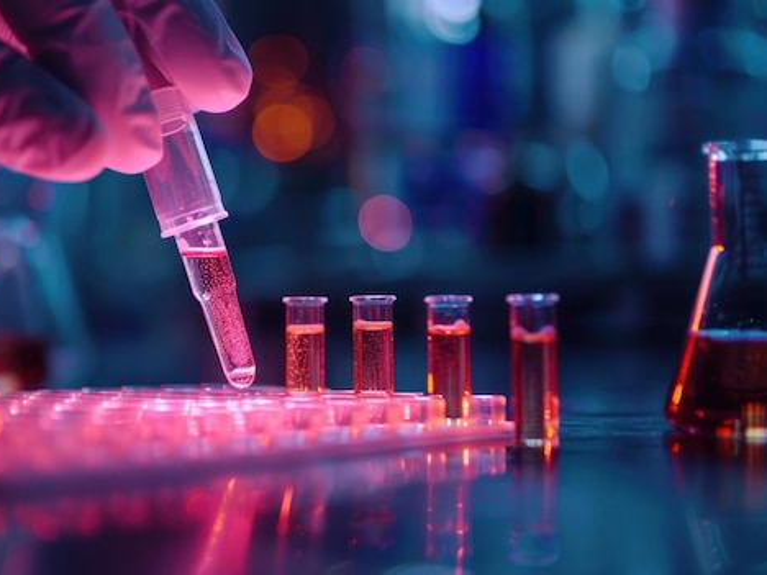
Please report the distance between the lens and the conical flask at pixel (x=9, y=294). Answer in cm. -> 61.9
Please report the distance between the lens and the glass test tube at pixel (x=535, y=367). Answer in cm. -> 34.8
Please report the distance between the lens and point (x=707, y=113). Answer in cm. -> 88.0
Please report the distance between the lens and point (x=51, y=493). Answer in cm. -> 28.5
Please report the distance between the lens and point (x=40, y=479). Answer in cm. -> 28.4
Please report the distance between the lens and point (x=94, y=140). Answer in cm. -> 37.2
